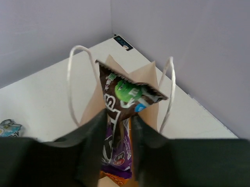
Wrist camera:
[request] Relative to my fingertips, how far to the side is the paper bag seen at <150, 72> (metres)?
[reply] 0.050 m right
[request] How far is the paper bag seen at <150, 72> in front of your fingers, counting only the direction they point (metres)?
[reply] ~0.119 m
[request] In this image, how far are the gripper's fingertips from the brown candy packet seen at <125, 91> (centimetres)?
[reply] ~3.4 cm
